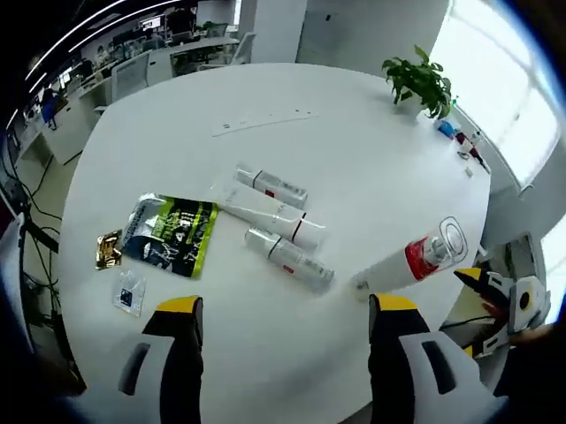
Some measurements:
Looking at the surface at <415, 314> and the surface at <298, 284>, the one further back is the surface at <298, 284>.
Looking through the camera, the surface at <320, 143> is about 0.398 meters away.
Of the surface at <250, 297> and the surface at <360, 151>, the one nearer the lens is the surface at <250, 297>.
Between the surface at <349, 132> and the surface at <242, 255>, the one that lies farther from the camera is the surface at <349, 132>.
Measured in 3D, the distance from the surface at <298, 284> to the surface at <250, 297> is 0.065 meters.
